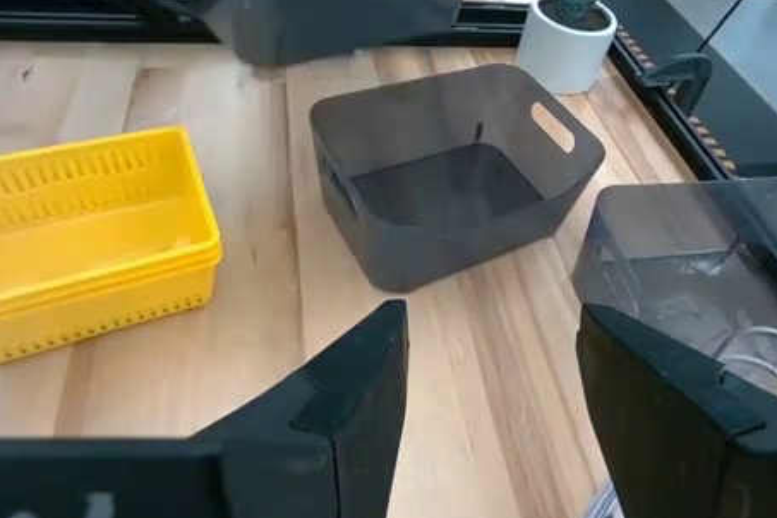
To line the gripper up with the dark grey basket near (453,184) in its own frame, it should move 0.3 inches to the left and 3.3 inches down.
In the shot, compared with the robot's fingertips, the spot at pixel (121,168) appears higher.
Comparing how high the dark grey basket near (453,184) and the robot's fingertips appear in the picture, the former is higher.
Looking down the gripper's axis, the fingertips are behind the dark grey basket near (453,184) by 14.8 inches.
